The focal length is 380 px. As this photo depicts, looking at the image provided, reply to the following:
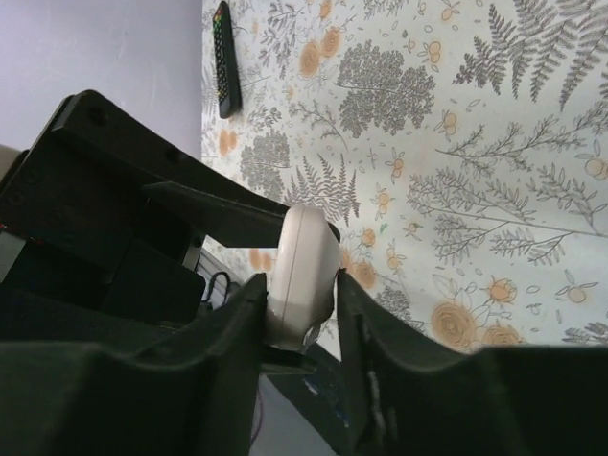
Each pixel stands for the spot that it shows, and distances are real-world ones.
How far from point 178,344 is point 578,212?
0.793ft

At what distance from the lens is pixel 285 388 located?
553mm

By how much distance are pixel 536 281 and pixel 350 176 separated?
0.202 meters

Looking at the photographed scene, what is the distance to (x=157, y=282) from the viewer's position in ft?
0.594

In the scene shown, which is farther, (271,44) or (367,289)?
(271,44)

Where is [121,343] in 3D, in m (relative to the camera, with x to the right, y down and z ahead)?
(-0.064, 0.040, 0.131)

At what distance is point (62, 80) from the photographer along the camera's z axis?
0.647 metres

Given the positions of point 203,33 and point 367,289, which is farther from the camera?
point 203,33

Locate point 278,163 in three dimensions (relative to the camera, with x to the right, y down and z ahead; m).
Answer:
(-0.035, -0.087, 0.516)

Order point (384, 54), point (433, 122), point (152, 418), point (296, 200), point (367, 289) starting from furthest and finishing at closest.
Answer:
point (296, 200) → point (367, 289) → point (384, 54) → point (433, 122) → point (152, 418)

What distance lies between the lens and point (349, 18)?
375 millimetres

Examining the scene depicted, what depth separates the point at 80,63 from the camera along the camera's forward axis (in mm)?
655

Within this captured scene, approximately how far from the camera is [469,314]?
289 millimetres

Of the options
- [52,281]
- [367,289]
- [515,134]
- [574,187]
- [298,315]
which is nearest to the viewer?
[298,315]

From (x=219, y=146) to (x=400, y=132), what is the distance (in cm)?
43.3

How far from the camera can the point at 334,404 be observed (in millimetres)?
451

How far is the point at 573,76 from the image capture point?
22.0cm

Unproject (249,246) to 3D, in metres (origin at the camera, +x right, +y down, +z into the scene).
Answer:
(-0.029, 0.010, 0.199)

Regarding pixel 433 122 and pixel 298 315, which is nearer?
pixel 298 315

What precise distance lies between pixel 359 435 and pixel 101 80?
2.525 feet

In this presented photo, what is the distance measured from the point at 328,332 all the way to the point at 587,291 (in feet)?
0.922

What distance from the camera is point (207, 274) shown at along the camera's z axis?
75.9 cm

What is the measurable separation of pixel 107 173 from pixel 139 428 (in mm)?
147
